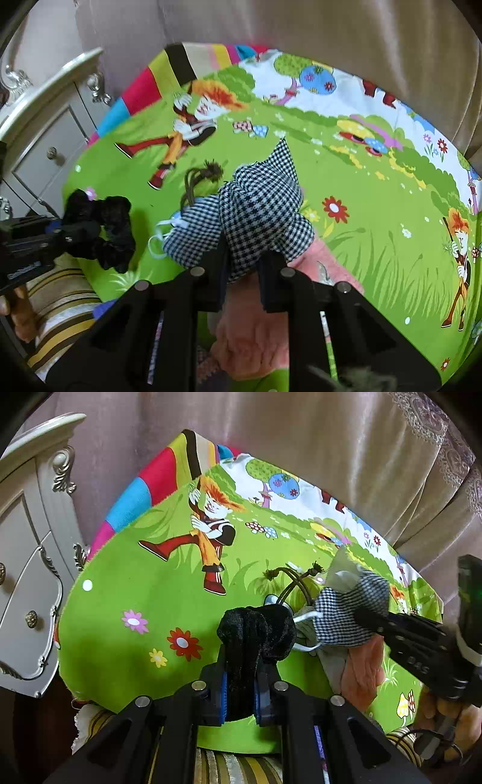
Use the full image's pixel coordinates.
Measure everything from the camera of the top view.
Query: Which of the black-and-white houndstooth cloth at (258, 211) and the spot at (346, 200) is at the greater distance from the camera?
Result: spot at (346, 200)
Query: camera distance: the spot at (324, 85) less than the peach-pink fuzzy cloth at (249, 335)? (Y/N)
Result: N
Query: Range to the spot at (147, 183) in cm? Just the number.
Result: 24
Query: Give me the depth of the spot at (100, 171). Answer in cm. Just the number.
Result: 22
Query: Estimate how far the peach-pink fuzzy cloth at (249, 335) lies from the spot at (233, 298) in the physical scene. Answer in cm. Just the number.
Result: 3
